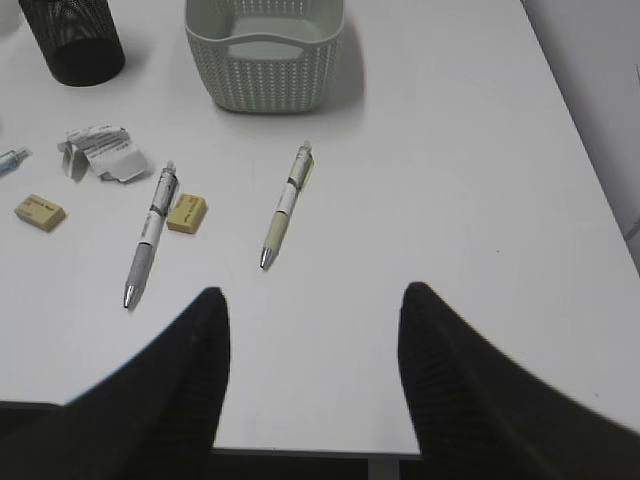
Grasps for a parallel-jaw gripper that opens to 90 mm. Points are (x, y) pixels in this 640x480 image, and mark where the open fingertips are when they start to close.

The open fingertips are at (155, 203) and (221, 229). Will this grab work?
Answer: Yes

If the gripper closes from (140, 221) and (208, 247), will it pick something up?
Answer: No

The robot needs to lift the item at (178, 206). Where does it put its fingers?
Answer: [[163, 209], [212, 222]]

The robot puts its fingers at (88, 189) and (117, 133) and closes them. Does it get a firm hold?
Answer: Yes

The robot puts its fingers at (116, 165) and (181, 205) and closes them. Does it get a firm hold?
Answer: No

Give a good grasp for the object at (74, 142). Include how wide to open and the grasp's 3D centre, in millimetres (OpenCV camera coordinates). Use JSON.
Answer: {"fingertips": [[81, 180], [141, 141]], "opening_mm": 64, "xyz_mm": [-186, -55, 439]}

